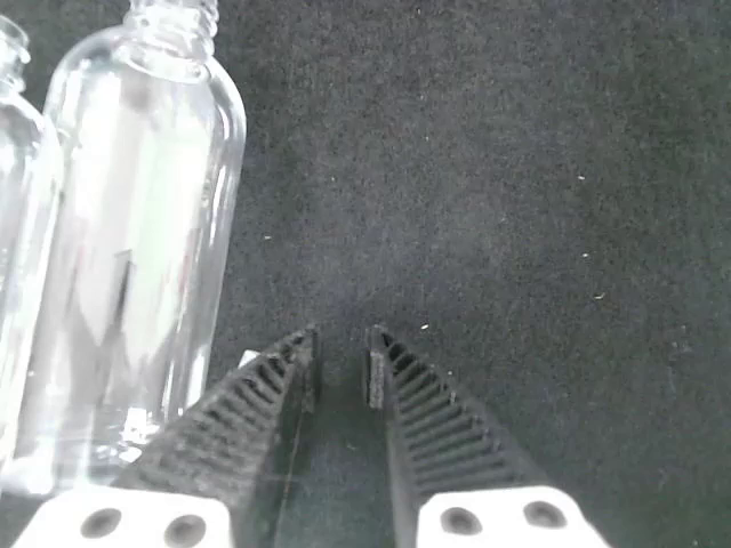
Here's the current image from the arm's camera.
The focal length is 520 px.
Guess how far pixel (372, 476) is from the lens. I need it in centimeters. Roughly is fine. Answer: 14 cm
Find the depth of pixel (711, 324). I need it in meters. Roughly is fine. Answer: 0.14 m
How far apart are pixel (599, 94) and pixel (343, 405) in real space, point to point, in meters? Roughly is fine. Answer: 0.11 m
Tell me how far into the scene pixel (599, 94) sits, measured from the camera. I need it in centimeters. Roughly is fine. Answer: 15 cm
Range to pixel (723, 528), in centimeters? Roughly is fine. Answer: 14 cm
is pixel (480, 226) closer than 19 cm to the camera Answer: yes
